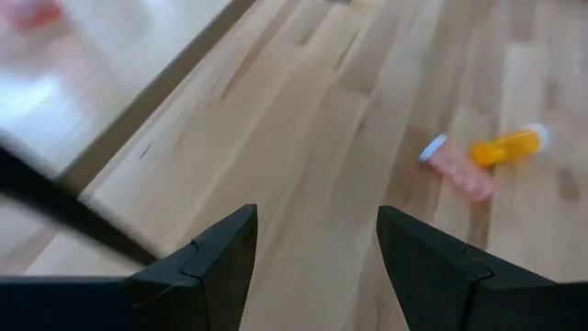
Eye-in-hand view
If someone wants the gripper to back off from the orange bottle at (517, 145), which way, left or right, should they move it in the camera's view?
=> Left.
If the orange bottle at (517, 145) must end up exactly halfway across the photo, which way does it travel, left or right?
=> Left.
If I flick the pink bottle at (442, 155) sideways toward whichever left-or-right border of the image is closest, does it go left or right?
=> Right.
